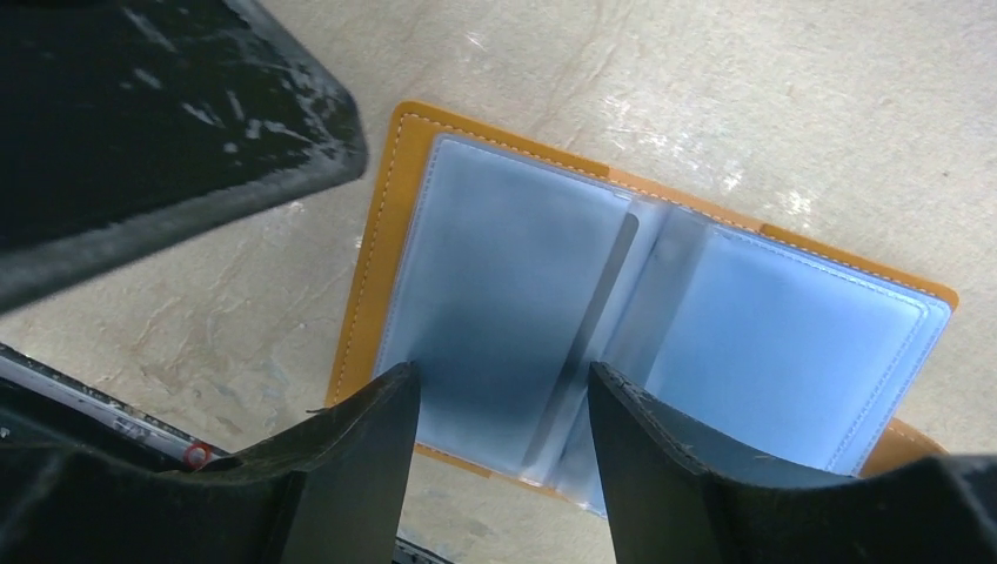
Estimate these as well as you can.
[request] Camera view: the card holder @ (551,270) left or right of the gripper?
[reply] Confirmed: right.
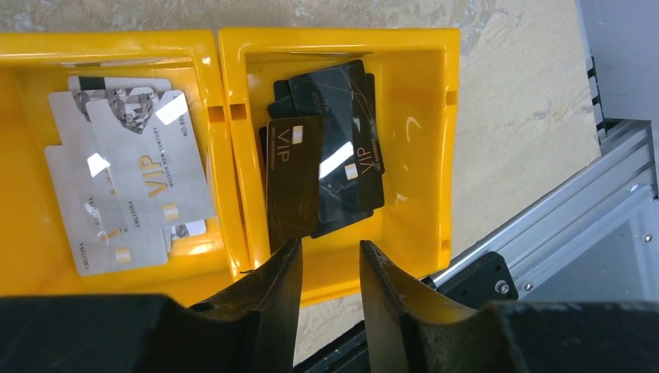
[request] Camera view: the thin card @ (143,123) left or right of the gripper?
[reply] Confirmed: left.
